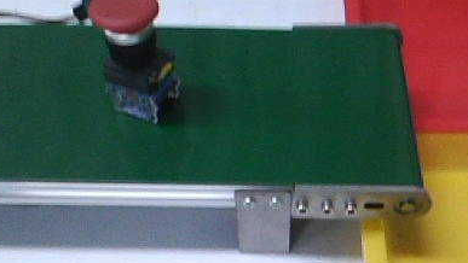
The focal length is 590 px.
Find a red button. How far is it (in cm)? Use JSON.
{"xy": [123, 10], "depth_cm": 33.1}
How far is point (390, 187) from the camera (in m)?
0.339
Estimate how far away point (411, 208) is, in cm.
34.7
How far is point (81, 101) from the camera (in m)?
0.384
